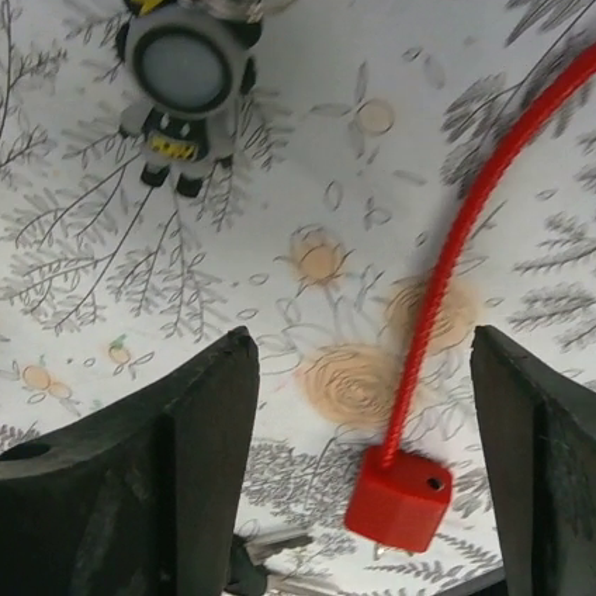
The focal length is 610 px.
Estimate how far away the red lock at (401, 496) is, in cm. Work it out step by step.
True size: about 3.5 cm
Endpoints: (386, 546), (414, 454)
Size in pixels = sqrt((414 - 386)^2 + (546 - 454)^2) = 96 px
Depth = focal length * true size / size in pixels = 610 * 3.5 / 96 = 22.2 cm
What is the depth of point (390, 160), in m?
0.161
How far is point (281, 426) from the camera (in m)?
0.227
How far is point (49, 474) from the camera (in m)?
0.062
